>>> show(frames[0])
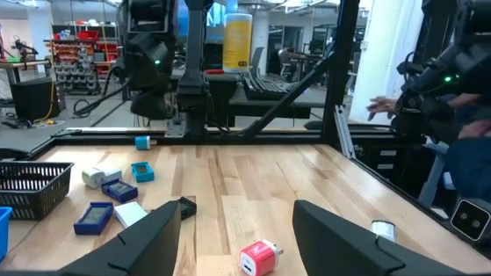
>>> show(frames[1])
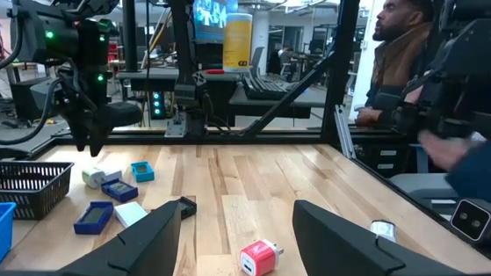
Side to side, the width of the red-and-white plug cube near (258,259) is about 4.8 cm.
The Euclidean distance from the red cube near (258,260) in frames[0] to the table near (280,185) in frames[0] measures 26.1 cm.
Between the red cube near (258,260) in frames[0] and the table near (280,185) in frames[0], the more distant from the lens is the table.
